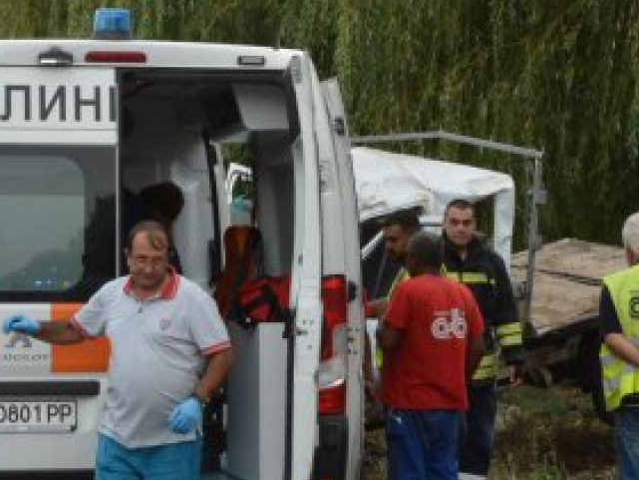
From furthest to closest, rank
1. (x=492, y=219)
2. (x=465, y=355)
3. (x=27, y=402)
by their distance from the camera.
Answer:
(x=492, y=219) → (x=465, y=355) → (x=27, y=402)

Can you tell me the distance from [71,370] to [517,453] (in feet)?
23.4

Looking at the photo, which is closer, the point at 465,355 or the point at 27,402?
the point at 27,402

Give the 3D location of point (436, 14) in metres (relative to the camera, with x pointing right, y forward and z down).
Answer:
(0.96, 18.41, -1.86)

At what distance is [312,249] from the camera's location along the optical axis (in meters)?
9.67

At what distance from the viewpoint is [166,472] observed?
359 inches

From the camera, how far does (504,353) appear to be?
1361cm

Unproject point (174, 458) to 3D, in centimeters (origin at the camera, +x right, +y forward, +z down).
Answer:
(-58, 913, 88)

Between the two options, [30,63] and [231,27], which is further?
[231,27]

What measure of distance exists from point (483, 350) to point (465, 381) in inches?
36.4

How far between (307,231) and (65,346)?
1.14m

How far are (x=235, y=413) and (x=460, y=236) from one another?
2.10 meters

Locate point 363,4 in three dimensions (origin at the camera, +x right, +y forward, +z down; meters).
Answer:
(0.37, 18.87, -1.99)

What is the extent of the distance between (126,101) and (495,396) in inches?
111

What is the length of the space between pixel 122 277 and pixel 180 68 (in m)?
0.94

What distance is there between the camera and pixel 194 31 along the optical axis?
21.5 metres

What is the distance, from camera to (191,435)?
30.0 feet

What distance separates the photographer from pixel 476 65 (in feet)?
60.8

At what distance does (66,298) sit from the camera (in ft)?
31.9

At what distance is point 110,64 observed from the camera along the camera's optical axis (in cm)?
975

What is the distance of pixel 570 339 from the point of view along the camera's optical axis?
60.4 feet

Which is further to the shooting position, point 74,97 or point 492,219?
point 492,219

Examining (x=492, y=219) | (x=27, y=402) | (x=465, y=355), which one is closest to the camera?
(x=27, y=402)
